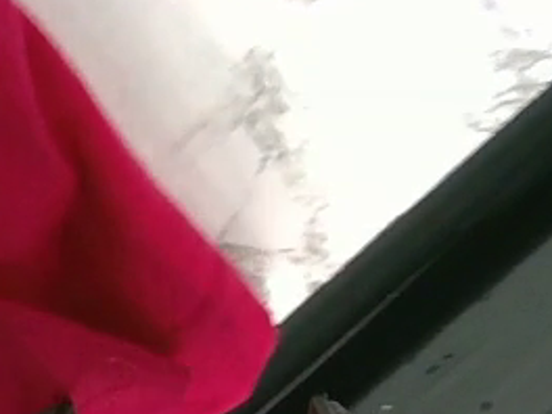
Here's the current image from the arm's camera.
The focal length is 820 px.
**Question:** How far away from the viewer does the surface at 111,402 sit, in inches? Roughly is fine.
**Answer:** The surface at 111,402 appears at a camera distance of 6 in.

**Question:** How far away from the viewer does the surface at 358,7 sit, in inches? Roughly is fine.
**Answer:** The surface at 358,7 appears at a camera distance of 6 in.

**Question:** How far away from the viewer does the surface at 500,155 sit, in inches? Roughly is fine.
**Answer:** The surface at 500,155 appears at a camera distance of 8 in.

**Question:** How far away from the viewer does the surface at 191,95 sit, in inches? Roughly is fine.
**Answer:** The surface at 191,95 appears at a camera distance of 6 in.

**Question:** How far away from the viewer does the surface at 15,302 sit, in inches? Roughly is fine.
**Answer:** The surface at 15,302 appears at a camera distance of 5 in.

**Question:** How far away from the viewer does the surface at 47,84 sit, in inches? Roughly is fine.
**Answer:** The surface at 47,84 appears at a camera distance of 5 in.

